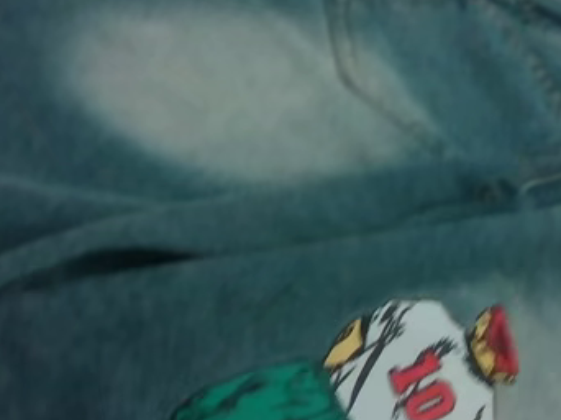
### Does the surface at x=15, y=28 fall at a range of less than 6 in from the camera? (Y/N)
N.

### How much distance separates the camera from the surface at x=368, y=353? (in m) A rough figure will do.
0.29

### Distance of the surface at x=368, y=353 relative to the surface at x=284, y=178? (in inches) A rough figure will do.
3

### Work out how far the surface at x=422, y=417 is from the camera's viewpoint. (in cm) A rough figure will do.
29

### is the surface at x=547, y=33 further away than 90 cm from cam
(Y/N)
N.

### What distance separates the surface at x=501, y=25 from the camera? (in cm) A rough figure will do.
51

